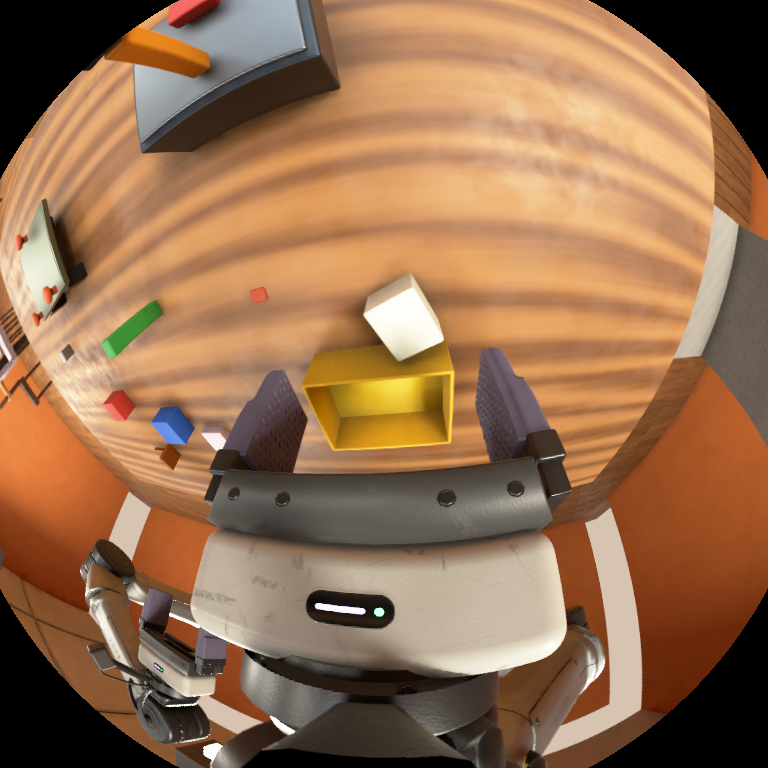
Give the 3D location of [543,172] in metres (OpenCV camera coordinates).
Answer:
(0.110, -0.146, 0.115)

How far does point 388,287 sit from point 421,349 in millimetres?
50

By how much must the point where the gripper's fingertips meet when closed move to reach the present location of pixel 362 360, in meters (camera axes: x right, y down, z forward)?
(-0.017, -0.021, 0.073)

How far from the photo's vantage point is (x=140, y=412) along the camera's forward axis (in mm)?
312

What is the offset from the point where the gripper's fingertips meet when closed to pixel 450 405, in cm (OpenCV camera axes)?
(5.2, 1.5, 6.9)

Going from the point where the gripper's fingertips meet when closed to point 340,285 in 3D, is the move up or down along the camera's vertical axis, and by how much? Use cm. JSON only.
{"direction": "up", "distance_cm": 7.6}

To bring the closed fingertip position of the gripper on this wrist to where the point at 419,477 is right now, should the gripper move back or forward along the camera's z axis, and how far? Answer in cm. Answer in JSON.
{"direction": "back", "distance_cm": 6.8}

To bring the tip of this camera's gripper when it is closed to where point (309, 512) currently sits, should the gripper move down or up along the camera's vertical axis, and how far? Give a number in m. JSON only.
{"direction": "down", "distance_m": 0.031}

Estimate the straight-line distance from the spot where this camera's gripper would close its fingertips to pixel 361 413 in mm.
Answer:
146

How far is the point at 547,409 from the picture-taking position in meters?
0.265

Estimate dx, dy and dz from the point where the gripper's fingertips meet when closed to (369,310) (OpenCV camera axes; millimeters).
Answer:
(-9, -50, 35)

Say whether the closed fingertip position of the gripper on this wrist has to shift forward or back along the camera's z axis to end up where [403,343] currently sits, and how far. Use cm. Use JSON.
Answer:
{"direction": "forward", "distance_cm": 4.9}

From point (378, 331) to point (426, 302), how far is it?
0.041 metres

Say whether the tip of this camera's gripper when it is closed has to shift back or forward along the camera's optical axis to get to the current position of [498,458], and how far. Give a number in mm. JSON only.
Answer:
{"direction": "back", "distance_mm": 35}

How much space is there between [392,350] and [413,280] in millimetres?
52

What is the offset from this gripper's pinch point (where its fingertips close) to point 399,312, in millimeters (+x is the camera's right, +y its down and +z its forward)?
(10, -48, 33)

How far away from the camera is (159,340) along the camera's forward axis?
0.218 meters

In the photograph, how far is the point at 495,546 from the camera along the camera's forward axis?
0.152ft

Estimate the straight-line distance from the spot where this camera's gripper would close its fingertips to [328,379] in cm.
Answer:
7.5

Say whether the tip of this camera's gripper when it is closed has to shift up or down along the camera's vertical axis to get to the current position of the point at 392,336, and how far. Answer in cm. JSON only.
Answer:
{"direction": "up", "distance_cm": 3.5}
